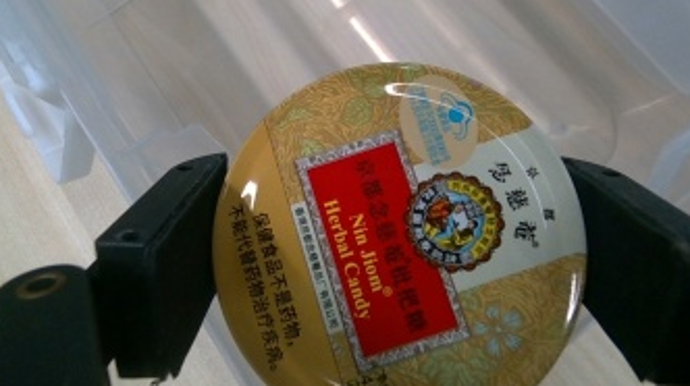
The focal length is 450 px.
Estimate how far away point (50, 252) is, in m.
0.208
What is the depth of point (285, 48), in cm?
23.3
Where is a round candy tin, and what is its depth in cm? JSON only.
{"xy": [402, 245], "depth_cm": 7.8}
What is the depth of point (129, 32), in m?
0.235
